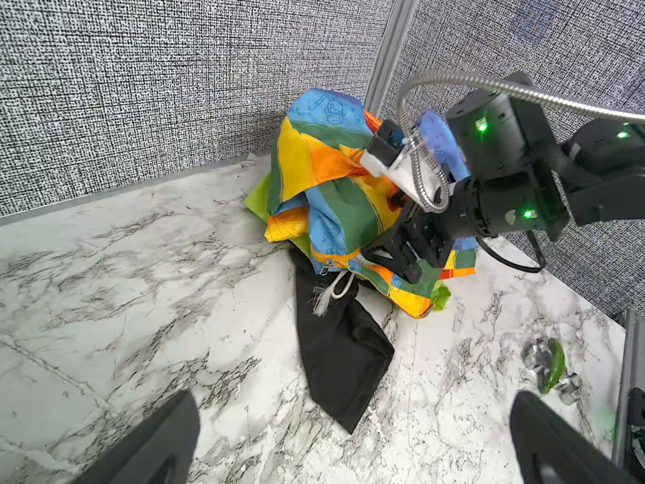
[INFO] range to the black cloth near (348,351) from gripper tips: 322 millimeters
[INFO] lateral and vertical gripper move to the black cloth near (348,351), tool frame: left: 1 millimeter / down: 226 millimeters
